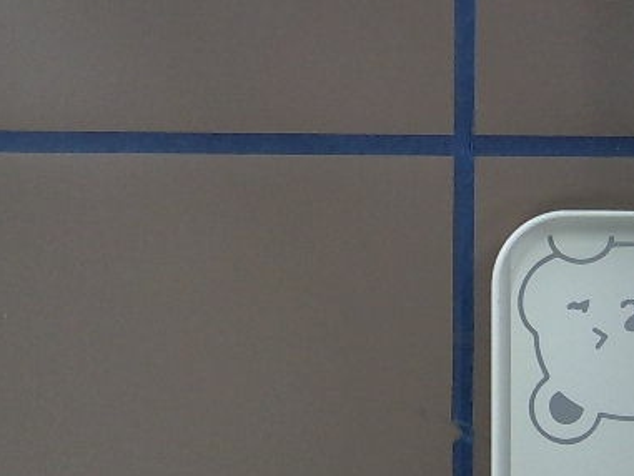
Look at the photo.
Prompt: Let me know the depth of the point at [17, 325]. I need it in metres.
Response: 0.37

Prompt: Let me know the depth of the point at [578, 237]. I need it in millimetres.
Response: 359

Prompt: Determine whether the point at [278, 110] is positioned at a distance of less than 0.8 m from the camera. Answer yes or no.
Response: yes

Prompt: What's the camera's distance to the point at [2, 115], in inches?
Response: 15

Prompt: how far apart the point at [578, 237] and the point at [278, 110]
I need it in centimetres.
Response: 15

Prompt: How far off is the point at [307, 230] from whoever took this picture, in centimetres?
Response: 37

